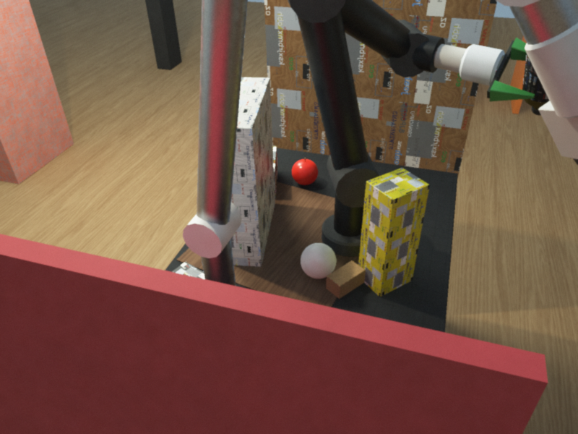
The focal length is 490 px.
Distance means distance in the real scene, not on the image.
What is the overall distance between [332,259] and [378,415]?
0.558 meters

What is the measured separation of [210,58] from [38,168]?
91.49 inches

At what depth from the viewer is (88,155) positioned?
2655 millimetres

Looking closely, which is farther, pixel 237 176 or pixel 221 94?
pixel 237 176

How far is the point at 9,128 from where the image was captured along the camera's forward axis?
2323mm

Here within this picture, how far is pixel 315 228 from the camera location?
1.049m

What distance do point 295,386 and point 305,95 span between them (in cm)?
110.5

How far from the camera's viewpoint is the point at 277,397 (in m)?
0.368

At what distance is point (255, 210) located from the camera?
874mm

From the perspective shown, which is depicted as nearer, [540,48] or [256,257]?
[540,48]

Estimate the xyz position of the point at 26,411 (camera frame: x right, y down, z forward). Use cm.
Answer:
(-28.9, 21.5, 54.0)

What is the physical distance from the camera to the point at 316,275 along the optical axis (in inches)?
35.26

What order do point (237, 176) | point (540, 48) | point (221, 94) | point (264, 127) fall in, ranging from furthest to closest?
1. point (264, 127)
2. point (237, 176)
3. point (221, 94)
4. point (540, 48)

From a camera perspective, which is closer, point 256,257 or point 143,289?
point 143,289

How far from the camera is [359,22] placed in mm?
787

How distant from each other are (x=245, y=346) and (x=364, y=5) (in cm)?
62.3

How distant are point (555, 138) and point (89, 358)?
0.520 meters

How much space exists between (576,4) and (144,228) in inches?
76.11

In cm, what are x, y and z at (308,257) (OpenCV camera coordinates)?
(3.6, 7.3, 89.2)

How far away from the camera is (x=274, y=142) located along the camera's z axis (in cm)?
147.8

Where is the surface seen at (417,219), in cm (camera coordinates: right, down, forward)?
(21.8, 0.4, 82.7)

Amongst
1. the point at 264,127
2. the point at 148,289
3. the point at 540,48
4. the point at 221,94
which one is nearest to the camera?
the point at 148,289

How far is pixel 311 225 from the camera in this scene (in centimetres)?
105.9
